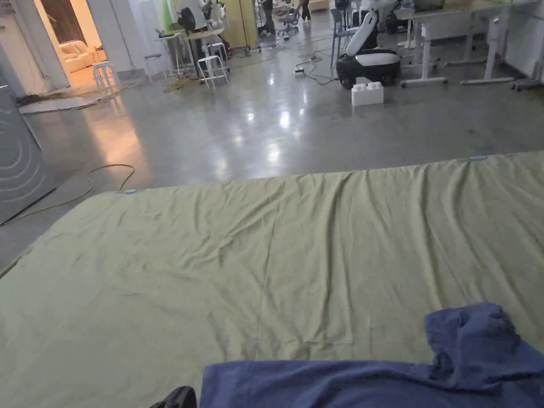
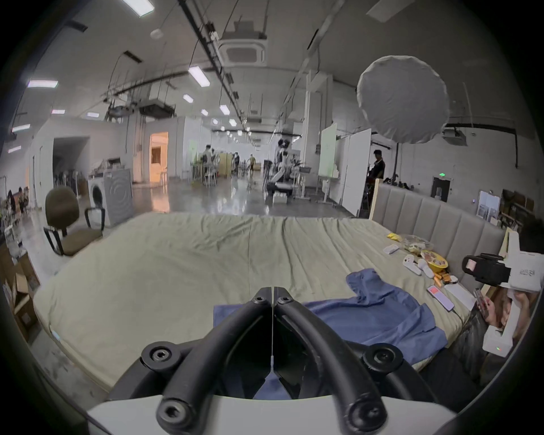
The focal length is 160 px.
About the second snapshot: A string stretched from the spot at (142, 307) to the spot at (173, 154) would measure seven hundred fifty centimetres.
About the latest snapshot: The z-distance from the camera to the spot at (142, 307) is thirty-two centimetres.
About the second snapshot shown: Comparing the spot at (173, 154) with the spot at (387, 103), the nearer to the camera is the spot at (387, 103).
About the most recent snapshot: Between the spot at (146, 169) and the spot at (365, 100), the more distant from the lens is the spot at (146, 169).
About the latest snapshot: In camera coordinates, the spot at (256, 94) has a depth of six hundred thirty-three centimetres.
